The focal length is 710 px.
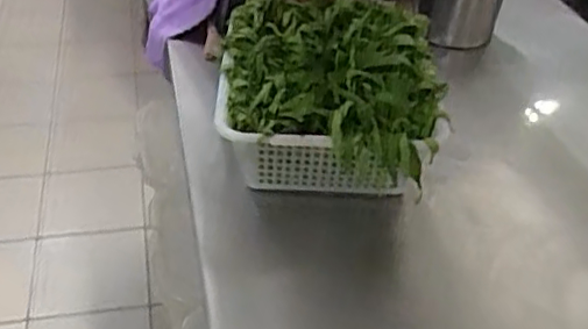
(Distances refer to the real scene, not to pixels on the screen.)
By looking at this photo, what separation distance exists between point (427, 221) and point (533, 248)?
4.85 inches

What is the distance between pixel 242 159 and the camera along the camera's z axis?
823mm

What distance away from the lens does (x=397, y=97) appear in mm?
802

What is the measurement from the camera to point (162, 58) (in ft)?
3.827

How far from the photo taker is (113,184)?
7.249 ft

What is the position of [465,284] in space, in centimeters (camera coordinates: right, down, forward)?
(18.4, 12.9, 77.7)

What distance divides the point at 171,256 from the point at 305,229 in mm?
572

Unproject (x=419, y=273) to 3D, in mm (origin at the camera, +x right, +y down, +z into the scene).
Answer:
(141, 123, 809)

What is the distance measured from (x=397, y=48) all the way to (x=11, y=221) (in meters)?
1.578

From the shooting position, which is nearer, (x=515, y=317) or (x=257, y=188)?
(x=515, y=317)

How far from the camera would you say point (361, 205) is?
0.861 meters

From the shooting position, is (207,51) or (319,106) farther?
(207,51)

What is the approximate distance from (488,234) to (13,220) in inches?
66.08

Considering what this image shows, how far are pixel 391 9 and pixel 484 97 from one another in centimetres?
25.7

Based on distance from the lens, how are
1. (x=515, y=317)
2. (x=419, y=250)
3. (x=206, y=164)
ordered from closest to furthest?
(x=515, y=317), (x=419, y=250), (x=206, y=164)

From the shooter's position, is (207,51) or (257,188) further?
(207,51)

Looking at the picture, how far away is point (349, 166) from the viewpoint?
812mm

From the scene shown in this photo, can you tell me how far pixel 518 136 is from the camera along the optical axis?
102.2 centimetres

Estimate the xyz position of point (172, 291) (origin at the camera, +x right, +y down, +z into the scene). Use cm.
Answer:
(-22.1, 23.2, 129.6)

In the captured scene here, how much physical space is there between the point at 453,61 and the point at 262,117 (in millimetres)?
533

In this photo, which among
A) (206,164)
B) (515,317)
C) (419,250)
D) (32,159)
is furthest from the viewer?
(32,159)

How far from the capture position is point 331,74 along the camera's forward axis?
847mm

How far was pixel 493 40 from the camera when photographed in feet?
4.021
